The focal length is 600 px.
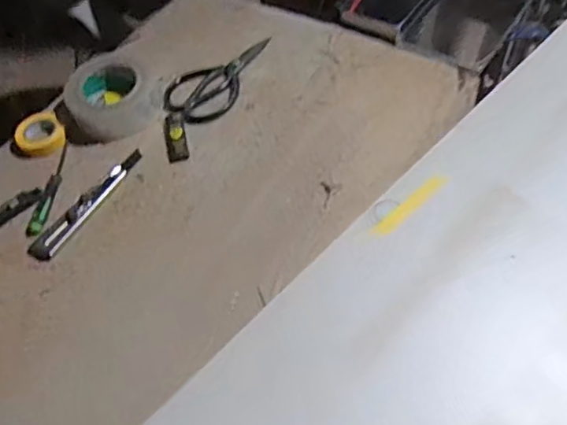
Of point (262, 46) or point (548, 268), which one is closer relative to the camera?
point (548, 268)

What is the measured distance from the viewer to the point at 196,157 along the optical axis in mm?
771

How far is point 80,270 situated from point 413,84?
0.492 meters

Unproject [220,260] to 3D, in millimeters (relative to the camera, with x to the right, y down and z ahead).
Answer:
(-70, 53, 672)

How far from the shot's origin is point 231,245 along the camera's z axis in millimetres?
681

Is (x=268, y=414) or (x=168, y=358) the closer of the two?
(x=268, y=414)

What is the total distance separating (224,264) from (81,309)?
6.25 inches

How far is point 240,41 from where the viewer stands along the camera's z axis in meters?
0.907

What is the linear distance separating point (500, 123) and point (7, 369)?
62.2 cm

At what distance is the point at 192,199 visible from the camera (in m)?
0.729

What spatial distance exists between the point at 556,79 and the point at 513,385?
0.433 m

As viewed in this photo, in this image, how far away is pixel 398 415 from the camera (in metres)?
0.547

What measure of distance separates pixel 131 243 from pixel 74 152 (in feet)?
0.582

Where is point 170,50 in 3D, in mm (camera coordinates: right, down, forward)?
(-169, -242, 901)

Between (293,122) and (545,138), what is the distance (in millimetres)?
314

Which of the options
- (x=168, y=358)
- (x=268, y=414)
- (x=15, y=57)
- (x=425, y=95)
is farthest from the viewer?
(x=15, y=57)

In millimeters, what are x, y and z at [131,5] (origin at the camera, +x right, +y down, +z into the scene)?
(-275, -375, 1089)

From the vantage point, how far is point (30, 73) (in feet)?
7.418

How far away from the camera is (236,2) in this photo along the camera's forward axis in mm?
956

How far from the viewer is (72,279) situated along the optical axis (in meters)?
0.666

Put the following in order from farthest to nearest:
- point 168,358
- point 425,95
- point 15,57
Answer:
1. point 15,57
2. point 425,95
3. point 168,358

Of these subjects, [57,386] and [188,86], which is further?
[188,86]

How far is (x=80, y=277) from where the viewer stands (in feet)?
2.188
